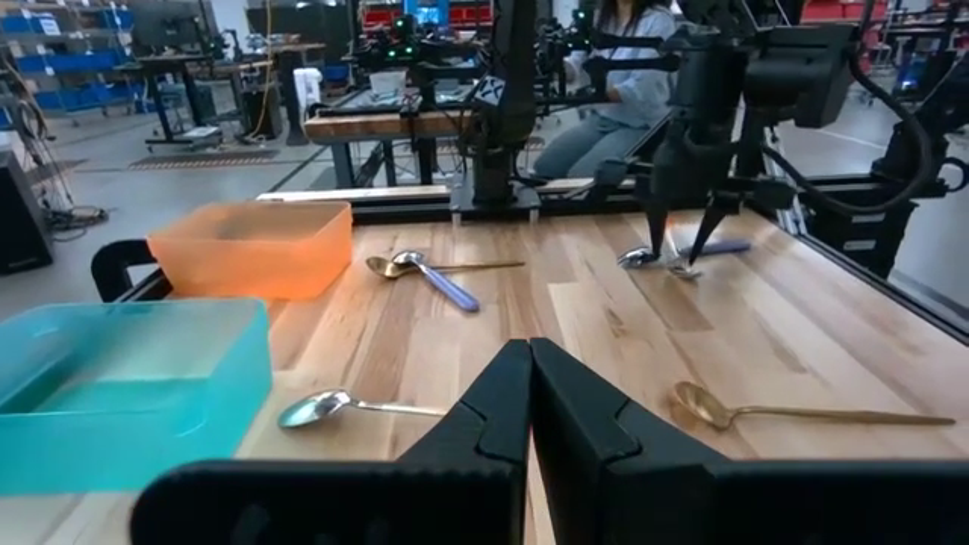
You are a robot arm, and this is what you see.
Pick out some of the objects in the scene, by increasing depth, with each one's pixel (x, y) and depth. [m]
1. gold spoon: [697, 400], 0.330 m
2. silver spoon: [323, 404], 0.342 m
3. teal plastic bin: [94, 397], 0.370 m
4. silver spoon: [462, 298], 0.479 m
5. orange plastic bin: [255, 249], 0.484 m
6. gold spoon: [379, 265], 0.549 m
7. blue storage bin: [32, 62], 4.246 m
8. blue storage bin: [94, 59], 4.459 m
9. blue storage bin: [59, 99], 4.513 m
10. blue storage bin: [99, 93], 4.705 m
11. blue storage bin: [118, 91], 4.810 m

